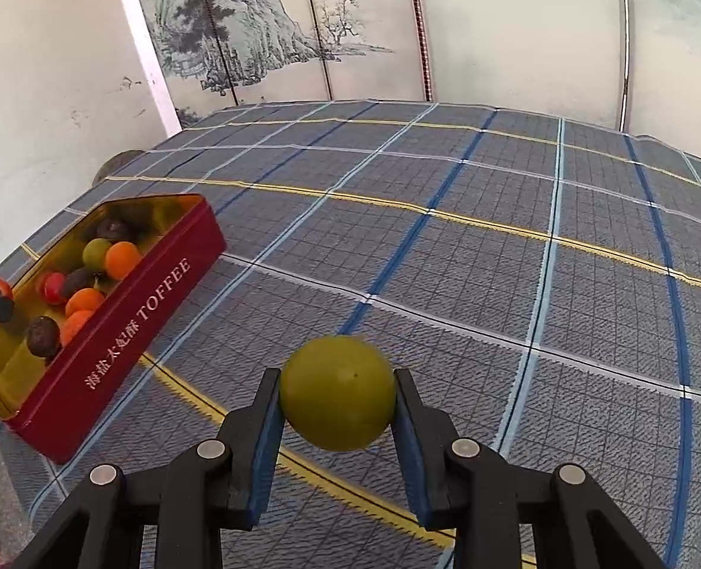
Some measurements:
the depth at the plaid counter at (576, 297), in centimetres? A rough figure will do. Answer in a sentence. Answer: The image puts the plaid counter at (576, 297) at a depth of 20 cm.
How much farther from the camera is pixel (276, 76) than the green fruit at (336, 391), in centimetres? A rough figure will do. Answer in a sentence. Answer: The distance from the camera to pixel (276, 76) exceeds that to the green fruit at (336, 391) by 114 cm.
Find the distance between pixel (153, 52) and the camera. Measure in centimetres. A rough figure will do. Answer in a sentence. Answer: The image puts pixel (153, 52) at a depth of 140 cm.
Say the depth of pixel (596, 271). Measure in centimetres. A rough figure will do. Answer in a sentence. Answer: The scene depth at pixel (596, 271) is 22 cm.
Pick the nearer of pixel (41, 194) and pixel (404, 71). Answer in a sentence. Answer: Looking at pixel (41, 194) and pixel (404, 71), what sits nearer the lens is pixel (404, 71).
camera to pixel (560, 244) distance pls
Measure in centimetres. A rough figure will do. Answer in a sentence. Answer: Relative to the camera, pixel (560, 244) sits at a depth of 24 cm.
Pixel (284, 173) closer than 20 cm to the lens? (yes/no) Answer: No
